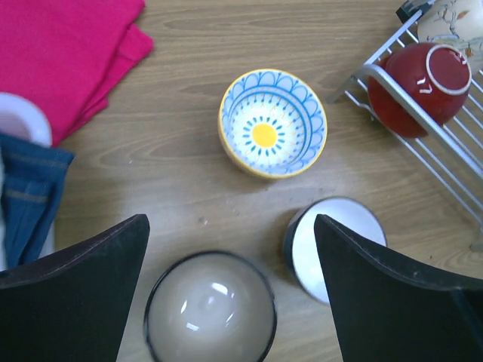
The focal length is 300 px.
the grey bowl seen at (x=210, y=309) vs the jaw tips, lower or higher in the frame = lower
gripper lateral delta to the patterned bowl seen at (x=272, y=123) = right 42 mm
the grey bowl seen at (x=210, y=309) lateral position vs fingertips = left 31 mm
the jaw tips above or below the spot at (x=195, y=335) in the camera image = above
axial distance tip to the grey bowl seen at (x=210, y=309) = 23 mm
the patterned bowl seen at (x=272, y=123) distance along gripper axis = 210 mm
